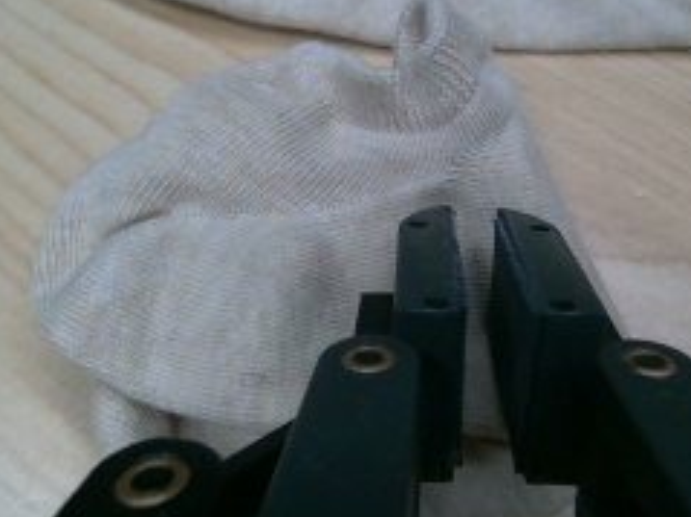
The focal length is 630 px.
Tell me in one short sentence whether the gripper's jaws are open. Yes, there is a gap between the gripper's jaws.
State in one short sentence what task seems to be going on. The gripper seems to be about to pick up a sock.
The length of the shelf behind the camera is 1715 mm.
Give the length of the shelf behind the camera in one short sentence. The shelf behind the camera is 1715 mm long.
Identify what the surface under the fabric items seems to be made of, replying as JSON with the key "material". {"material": "wood"}
Which sits further from the lens, pixel [620, 342] or the spot seen at [287, 244]? spot seen at [287, 244]
